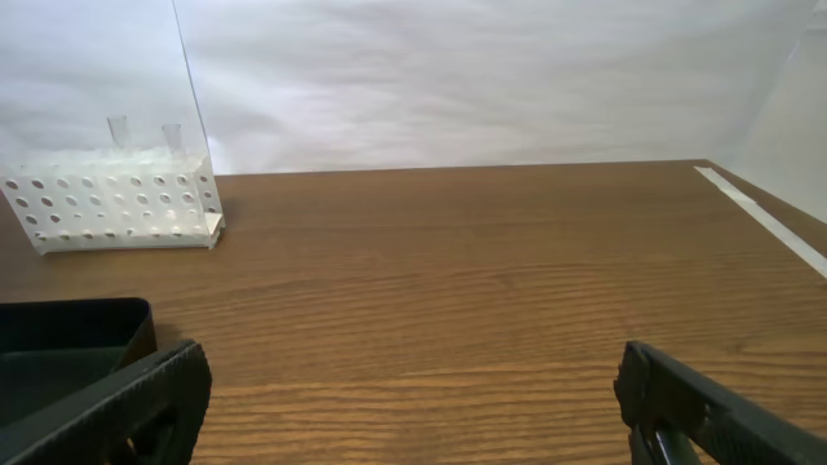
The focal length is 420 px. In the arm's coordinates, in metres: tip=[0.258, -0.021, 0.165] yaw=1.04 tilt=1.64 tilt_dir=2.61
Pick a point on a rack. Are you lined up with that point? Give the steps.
Rack: at (116, 206)
Going straight down, the gripper lands: below the image
Error right in the image ~ -0.311 m
Error up in the image ~ 0.280 m
Image right, in the arm's axes = (cos(yaw), sin(yaw)) = (cos(1.04), sin(1.04)) = (0.506, 0.862)
Image up, in the arm's axes = (-sin(yaw), cos(yaw)) = (-0.862, 0.506)
Move = error right * image right + error up * image up = -0.311 * (0.506, 0.862) + 0.280 * (-0.862, 0.506) = (-0.399, -0.126) m
Goal = tip + move = (0.258, -0.021) + (-0.399, -0.126) = (-0.141, -0.147) m
Length of the move = sqrt((-0.399)**2 + (-0.126)**2) = 0.418 m
Lined up (within 0.02 m)? 0.418 >= 0.02, so no
